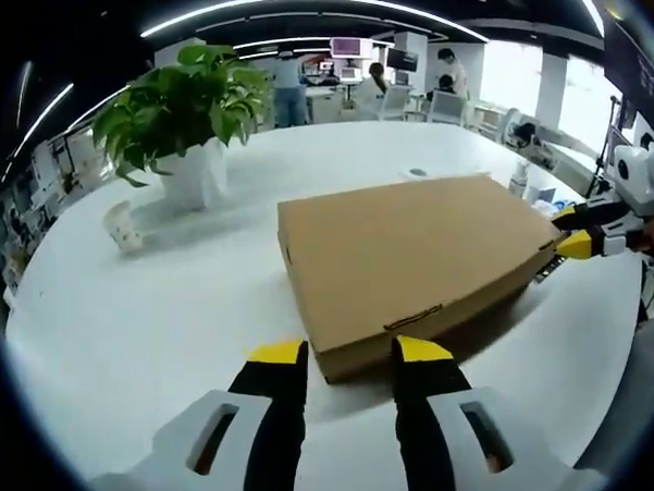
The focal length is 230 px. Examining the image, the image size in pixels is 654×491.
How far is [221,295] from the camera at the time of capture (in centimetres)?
25.3

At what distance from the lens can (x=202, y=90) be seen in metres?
0.268

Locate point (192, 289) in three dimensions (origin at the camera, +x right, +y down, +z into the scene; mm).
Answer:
(-177, 57, 260)

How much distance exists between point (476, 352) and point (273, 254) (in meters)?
0.269

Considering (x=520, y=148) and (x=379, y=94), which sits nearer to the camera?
(x=379, y=94)

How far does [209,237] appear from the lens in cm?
33.8

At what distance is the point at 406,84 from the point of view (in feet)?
9.891

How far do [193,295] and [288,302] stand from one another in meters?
0.128

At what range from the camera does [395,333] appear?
12.6cm

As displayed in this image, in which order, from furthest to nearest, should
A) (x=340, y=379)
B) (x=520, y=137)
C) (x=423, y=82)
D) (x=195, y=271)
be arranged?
(x=423, y=82)
(x=520, y=137)
(x=195, y=271)
(x=340, y=379)

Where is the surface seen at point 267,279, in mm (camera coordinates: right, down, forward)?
(-73, 41, 270)

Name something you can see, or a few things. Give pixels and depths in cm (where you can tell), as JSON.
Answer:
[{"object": "potted plant", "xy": [189, 108], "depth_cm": 26.3}, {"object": "flat brown cardboard shoe box", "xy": [410, 259], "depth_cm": 15.9}, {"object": "round white table", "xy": [149, 324]}, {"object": "paper cup", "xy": [124, 224]}]

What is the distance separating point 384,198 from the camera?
220 mm

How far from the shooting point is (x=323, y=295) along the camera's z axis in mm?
141

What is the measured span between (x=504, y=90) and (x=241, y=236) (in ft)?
19.503

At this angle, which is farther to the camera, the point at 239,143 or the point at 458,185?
the point at 239,143

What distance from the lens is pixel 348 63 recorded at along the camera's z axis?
260.2 cm

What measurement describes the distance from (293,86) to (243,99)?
2.308m
